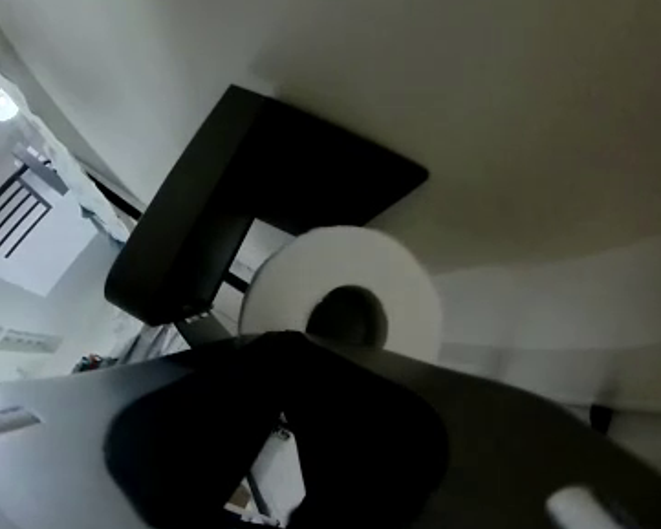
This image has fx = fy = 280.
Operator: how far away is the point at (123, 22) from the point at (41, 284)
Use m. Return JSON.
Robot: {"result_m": 2.849}
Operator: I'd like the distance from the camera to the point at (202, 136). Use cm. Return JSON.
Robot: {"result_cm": 8.5}
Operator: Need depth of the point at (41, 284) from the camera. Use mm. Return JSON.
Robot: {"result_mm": 1654}
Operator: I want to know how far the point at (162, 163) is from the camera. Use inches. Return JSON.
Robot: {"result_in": 9.6}
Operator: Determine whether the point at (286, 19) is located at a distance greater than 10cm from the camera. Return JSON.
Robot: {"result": false}
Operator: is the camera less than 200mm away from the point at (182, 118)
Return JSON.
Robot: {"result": true}
